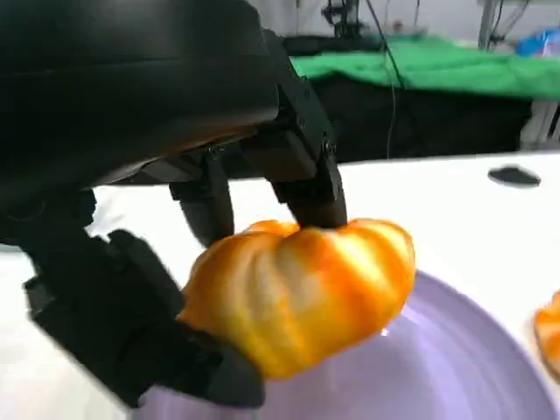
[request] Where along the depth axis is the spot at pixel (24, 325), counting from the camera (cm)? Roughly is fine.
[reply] Around 24 centimetres.
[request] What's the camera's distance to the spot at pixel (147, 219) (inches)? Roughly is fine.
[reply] Around 15 inches.
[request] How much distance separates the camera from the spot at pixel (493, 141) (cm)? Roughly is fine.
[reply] Around 71 centimetres.
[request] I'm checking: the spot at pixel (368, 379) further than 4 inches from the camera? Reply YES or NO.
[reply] YES.
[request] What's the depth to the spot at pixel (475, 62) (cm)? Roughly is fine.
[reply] Around 72 centimetres.
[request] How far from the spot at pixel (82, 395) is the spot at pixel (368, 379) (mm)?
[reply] Around 166 millimetres.
